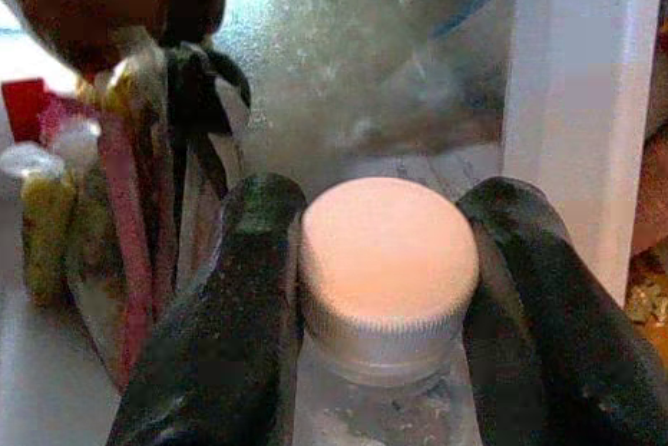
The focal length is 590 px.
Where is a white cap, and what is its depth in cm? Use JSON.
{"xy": [387, 248], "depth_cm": 8.7}
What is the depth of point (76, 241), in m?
0.377
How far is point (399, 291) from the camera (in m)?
0.081
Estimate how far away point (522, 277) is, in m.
0.072
